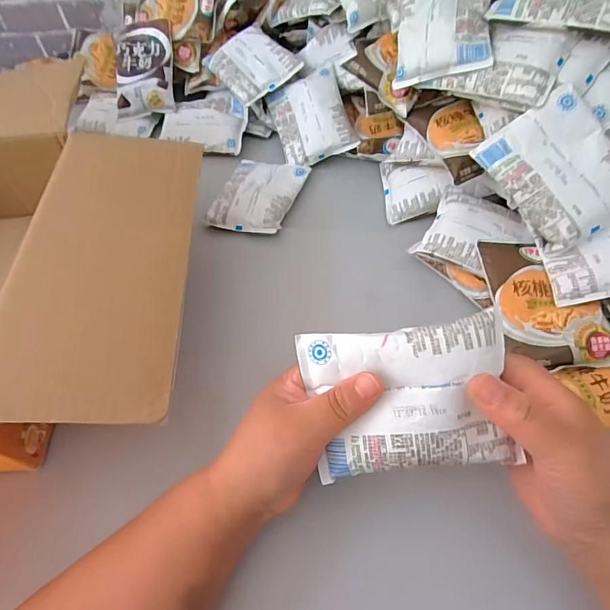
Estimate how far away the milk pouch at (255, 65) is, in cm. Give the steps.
Endpoints: (229, 39), (278, 88)
Actual size ≈ 9.5 cm
Size in pixels = √((278 - 229)² + (88 - 39)²) = 69 px
Focal length ≈ 430 px
Depth = focal length × actual size / size in pixels = 430 × 9.5 / 69 = 59.2 cm
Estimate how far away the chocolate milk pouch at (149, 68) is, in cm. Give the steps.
Endpoints: (142, 22), (145, 113)
Actual size ≈ 12.8 cm
Size in pixels = √((145 - 142)² + (113 - 22)²) = 91 px
Depth = focal length × actual size / size in pixels = 430 × 12.8 / 91 = 60.5 cm
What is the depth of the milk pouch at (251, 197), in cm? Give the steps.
Endpoints: (206, 224), (310, 168)
Actual size ≈ 14.2 cm
Size in pixels = √((310 - 206)² + (224 - 168)²) = 118 px
Depth = focal length × actual size / size in pixels = 430 × 14.2 / 118 = 51.7 cm
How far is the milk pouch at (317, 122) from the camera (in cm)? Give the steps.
Endpoints: (296, 80), (324, 159)
Actual size ≈ 11.0 cm
Size in pixels = √((324 - 296)² + (159 - 80)²) = 84 px
Depth = focal length × actual size / size in pixels = 430 × 11.0 / 84 = 56.3 cm
